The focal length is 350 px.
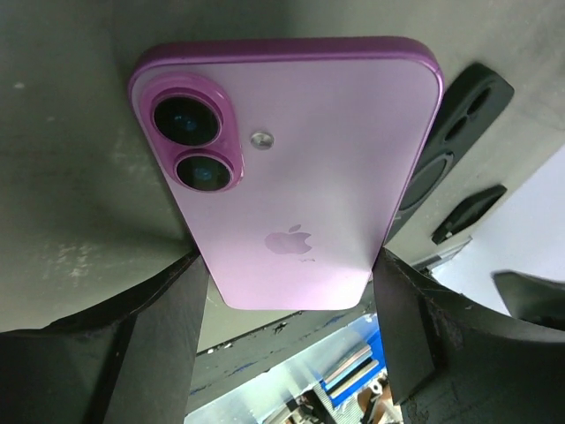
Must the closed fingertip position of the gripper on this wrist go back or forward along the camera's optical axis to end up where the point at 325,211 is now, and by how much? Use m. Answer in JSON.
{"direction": "back", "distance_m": 0.038}

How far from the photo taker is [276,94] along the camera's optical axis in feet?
0.25

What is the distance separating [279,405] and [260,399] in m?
0.27

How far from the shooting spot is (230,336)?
25.4cm

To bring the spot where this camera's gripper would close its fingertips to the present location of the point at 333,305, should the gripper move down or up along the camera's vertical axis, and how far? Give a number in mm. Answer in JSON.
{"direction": "down", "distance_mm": 28}

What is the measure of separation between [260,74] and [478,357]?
0.227 feet

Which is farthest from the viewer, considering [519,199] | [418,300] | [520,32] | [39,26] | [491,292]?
[491,292]

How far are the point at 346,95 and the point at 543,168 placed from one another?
30.86 inches

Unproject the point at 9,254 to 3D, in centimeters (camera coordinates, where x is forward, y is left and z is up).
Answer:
(9.2, 7.5, -1.1)

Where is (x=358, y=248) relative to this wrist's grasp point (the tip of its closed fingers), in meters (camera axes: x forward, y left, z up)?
(-0.017, -0.026, 0.005)

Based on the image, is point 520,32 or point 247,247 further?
point 520,32

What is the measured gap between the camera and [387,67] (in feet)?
0.23

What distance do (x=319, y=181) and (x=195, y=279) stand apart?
0.199 feet

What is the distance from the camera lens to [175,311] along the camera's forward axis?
10.5 cm

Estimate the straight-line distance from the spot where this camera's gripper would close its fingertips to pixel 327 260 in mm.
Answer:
19

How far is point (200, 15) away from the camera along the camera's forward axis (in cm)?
7.8

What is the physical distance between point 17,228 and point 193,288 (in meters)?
0.06

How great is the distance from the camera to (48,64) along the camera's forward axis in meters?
0.07

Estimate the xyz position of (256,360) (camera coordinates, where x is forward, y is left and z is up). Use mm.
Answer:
(335, 30, -144)

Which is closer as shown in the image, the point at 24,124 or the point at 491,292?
the point at 24,124

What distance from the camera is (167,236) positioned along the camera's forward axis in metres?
0.13

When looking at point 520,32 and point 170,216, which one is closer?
point 170,216

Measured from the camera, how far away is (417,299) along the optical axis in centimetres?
9.3

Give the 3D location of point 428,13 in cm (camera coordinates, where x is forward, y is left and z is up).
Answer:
(12.6, -5.2, 7.4)

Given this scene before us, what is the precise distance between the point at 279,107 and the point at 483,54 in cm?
15.3

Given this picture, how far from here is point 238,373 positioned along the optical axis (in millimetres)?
325

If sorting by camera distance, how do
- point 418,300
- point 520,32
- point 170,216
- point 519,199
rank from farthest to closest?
point 519,199 → point 520,32 → point 170,216 → point 418,300
